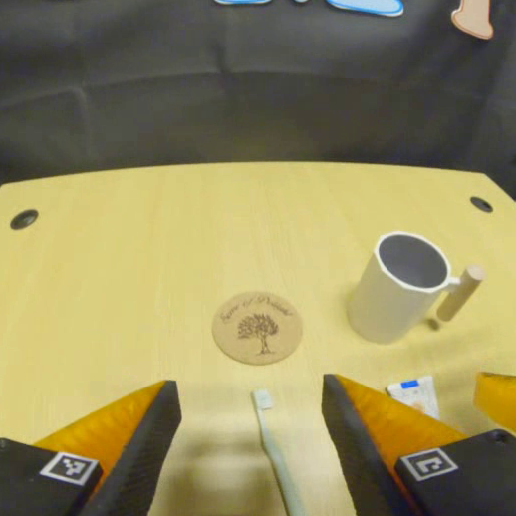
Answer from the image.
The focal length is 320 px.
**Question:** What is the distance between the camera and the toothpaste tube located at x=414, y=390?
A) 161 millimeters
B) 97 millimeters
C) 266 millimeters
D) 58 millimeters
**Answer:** C

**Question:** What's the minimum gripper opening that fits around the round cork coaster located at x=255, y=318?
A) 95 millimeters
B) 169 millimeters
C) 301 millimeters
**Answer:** A

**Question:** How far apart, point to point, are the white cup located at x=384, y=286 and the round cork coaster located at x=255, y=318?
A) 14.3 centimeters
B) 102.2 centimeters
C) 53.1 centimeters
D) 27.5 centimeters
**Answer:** A

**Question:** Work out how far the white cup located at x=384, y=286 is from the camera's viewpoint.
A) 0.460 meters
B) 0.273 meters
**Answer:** B

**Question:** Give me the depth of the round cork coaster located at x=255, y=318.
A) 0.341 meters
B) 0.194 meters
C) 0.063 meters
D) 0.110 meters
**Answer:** A

